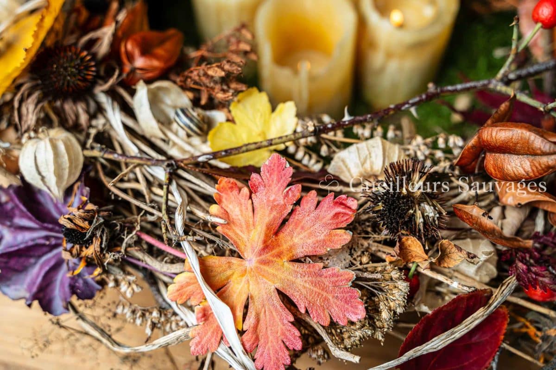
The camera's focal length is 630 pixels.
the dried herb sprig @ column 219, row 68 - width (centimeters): 4
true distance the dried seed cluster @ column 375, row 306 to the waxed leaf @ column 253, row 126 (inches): 5
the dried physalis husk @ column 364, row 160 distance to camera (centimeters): 34
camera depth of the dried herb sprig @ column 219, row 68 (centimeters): 36
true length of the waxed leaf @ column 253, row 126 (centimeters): 5
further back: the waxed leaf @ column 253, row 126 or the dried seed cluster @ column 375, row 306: waxed leaf
